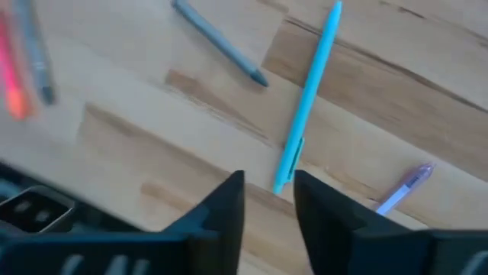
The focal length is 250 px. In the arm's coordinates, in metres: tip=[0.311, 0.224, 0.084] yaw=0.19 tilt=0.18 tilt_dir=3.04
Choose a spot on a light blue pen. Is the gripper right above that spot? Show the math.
Light blue pen: pixel (306, 98)
Where the gripper would land: (282, 127)
Gap right in the picture: about 0.017 m
Gap up in the picture: about 0.023 m
Picture right, in the arm's axes = (cos(yaw), sin(yaw)) = (cos(0.19), sin(0.19)) = (0.982, 0.189)
Picture up, in the arm's axes = (-sin(yaw), cos(yaw)) = (-0.189, 0.982)
Move = gap right * picture right + gap up * picture up = 0.017 * (0.982, 0.189) + 0.023 * (-0.189, 0.982) = (0.012, 0.026) m
Goal = tip + move = (0.311, 0.224) + (0.012, 0.026) = (0.323, 0.250) m
Length of the move = sqrt(0.012^2 + 0.026^2) = 0.029 m
Lined up (within 0.02 m)? 0.029 >= 0.02, so no
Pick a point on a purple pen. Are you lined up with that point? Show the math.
Purple pen: pixel (404, 188)
Where the gripper would land: (282, 127)
Gap right in the picture: about 0.098 m
Gap up in the picture: about -0.046 m
Picture right, in the arm's axes = (cos(yaw), sin(yaw)) = (cos(0.19), sin(0.19)) = (0.982, 0.189)
Picture up, in the arm's axes = (-sin(yaw), cos(yaw)) = (-0.189, 0.982)
Move = gap right * picture right + gap up * picture up = 0.098 * (0.982, 0.189) + (-0.046) * (-0.189, 0.982) = (0.105, -0.027) m
Goal = tip + move = (0.311, 0.224) + (0.105, -0.027) = (0.416, 0.197) m
Length of the move = sqrt(0.105^2 + (-0.027)^2) = 0.108 m
Lined up (within 0.02 m)? 0.108 >= 0.02, so no
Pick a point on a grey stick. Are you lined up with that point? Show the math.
Grey stick: pixel (219, 43)
Where the gripper would land: (282, 127)
Gap right in the picture: about -0.048 m
Gap up in the picture: about 0.062 m
Picture right, in the arm's axes = (cos(yaw), sin(yaw)) = (cos(0.19), sin(0.19)) = (0.982, 0.189)
Picture up, in the arm's axes = (-sin(yaw), cos(yaw)) = (-0.189, 0.982)
Move = gap right * picture right + gap up * picture up = -0.048 * (0.982, 0.189) + 0.062 * (-0.189, 0.982) = (-0.059, 0.052) m
Goal = tip + move = (0.311, 0.224) + (-0.059, 0.052) = (0.252, 0.276) m
Length of the move = sqrt((-0.059)^2 + 0.052^2) = 0.079 m
Lined up (within 0.02 m)? 0.079 >= 0.02, so no
